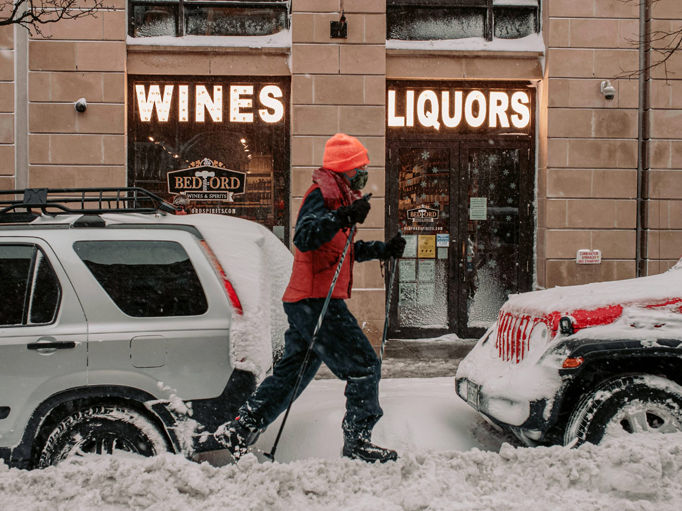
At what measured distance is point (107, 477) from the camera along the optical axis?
289 centimetres

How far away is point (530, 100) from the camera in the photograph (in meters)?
8.62

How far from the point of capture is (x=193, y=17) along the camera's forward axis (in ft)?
27.2

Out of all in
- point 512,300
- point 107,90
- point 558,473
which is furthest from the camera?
point 107,90

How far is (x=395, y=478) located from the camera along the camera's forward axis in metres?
3.05

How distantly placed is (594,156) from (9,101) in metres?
8.10

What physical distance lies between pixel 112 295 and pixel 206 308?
51 cm

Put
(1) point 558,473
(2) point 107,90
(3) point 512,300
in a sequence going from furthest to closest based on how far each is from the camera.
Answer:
1. (2) point 107,90
2. (3) point 512,300
3. (1) point 558,473

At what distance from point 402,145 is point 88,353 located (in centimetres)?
627

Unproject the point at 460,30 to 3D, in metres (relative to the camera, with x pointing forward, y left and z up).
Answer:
(8.52, -1.76, 3.31)

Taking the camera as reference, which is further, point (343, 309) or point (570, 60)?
point (570, 60)

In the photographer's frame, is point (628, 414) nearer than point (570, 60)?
Yes

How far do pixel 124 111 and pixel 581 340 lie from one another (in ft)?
22.5

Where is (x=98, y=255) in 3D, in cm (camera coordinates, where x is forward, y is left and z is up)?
(320, 134, 0)

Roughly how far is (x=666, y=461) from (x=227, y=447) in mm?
2324

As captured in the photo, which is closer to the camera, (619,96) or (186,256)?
(186,256)

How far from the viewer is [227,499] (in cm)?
283

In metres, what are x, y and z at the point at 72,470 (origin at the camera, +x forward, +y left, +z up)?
(2.92, 1.35, -1.08)

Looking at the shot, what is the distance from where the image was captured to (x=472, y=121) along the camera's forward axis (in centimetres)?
855

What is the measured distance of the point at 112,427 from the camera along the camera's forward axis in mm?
3033

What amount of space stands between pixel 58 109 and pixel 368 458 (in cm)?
687

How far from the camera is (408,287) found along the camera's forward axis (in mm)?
8500

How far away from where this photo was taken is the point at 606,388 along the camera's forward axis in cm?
326
